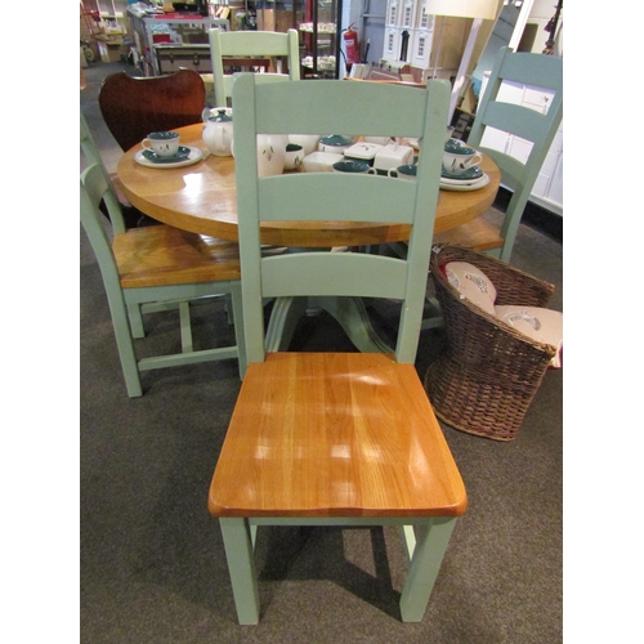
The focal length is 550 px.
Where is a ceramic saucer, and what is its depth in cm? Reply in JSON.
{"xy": [170, 159], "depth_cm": 183.4}
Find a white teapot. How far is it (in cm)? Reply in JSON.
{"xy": [219, 134], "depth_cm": 185.0}
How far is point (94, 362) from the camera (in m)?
2.19
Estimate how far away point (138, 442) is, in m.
1.88
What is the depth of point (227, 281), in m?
1.81
